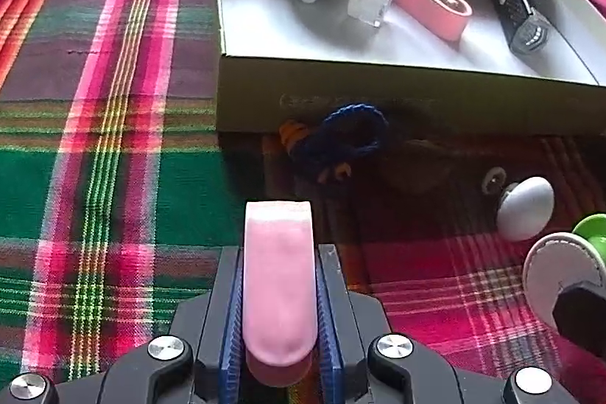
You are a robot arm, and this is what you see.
(1) Given a maximum jaw aperture of 30 mm, is the pink clip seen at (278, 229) too wide to be grasped between the jaws?
(A) Yes
(B) No
Solution: B
(2) Compared to the plaid cloth seen at (1, 183), does the pink clip lie to the left or the right in this wrist-camera image?
(A) left
(B) right
Solution: B
